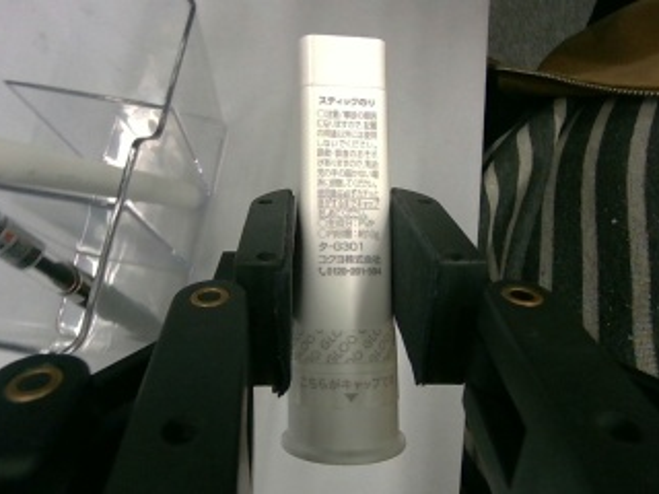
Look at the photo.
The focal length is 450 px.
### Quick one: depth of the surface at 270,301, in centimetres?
Roughly 7.1 centimetres.

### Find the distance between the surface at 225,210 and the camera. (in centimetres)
Roughly 22.6 centimetres.

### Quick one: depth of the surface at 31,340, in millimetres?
Roughly 202 millimetres.

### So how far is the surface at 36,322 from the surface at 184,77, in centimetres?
Roughly 14.0 centimetres.

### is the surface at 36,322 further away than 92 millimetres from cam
Yep.

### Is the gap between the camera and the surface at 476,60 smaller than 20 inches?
Yep.

